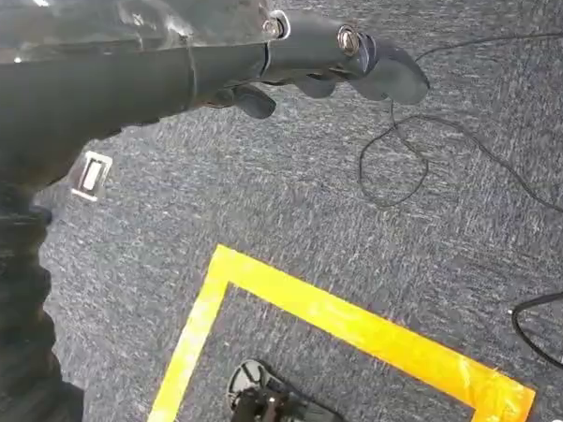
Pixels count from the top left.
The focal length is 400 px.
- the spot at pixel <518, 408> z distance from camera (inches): 18.4
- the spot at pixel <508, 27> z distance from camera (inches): 22.9
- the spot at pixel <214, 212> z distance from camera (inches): 31.1
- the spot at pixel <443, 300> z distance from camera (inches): 21.3
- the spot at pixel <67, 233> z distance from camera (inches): 40.0
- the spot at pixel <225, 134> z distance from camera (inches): 32.3
